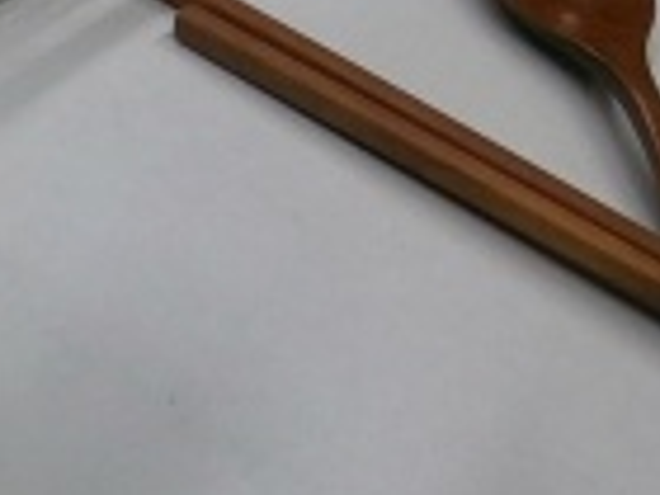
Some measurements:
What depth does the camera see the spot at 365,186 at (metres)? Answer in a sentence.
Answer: Relative to the camera, the spot at 365,186 sits at a depth of 0.217 metres.
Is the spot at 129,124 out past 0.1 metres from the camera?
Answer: Yep.
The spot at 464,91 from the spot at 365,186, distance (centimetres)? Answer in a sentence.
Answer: From the spot at 464,91 to the spot at 365,186 it is 4.4 centimetres.
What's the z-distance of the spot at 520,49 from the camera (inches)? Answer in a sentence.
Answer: In this image, the depth of the spot at 520,49 is roughly 10.3 inches.
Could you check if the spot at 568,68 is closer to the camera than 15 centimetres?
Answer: Nope.
